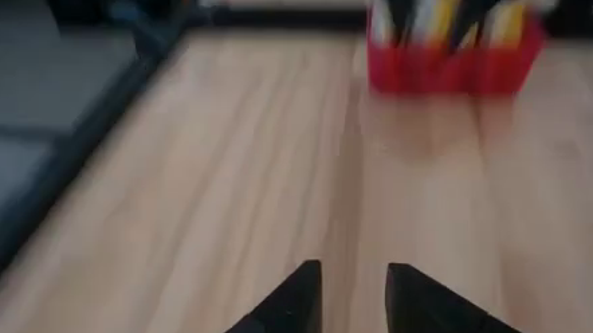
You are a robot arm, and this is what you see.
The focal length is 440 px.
> Do you know how far the fingertips are from the red bin at x=452, y=73? No need to be exact.
41 cm
